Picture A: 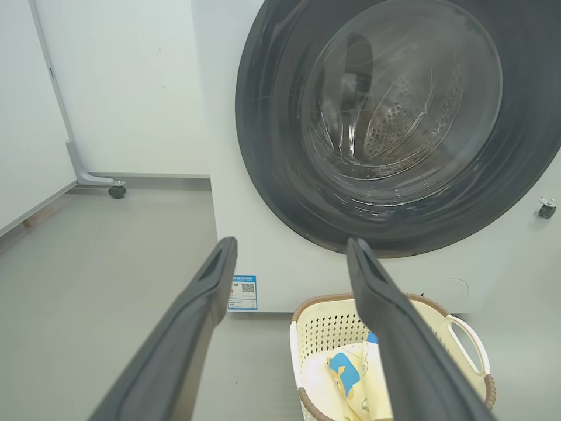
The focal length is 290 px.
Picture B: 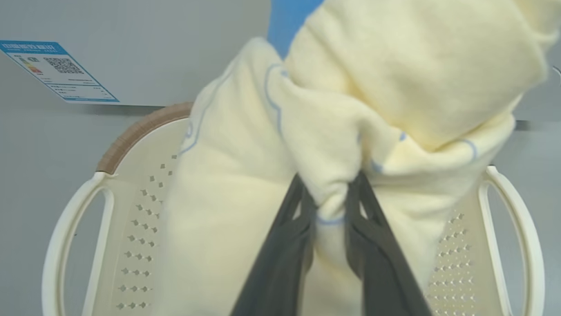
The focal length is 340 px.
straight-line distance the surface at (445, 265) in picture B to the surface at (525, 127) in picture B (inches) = 10
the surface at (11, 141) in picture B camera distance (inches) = 17
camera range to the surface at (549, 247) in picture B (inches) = 13
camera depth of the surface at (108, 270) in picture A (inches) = 32
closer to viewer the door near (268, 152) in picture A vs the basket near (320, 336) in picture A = door
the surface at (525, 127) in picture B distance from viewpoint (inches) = 15
